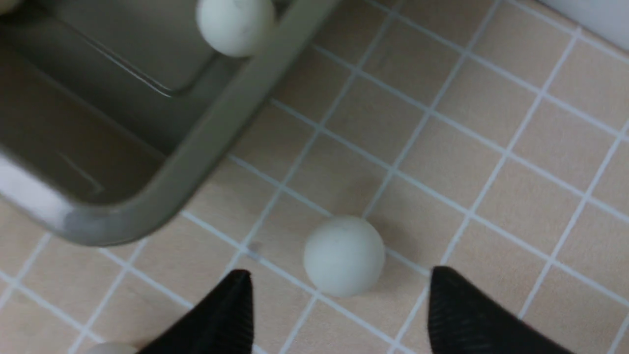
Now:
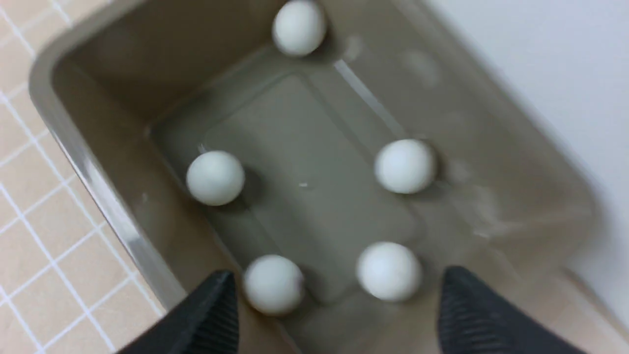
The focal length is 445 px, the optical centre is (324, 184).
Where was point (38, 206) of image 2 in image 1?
out of view
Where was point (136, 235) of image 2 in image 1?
out of view
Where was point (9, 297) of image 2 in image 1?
out of view
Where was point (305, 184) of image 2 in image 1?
out of view
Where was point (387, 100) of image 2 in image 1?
out of view
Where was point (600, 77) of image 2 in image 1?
out of view
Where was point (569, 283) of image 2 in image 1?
out of view
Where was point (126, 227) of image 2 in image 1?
out of view
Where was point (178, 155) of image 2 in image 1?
out of view
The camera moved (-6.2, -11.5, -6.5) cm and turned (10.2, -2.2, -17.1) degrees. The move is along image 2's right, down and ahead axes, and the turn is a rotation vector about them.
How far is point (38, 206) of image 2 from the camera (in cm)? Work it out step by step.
Same point in image 1: out of view, so can't triangulate
Depth by eye: about 35.0 cm
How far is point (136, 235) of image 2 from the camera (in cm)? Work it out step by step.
Same point in image 1: out of view, so can't triangulate
Depth by eye: about 25.3 cm
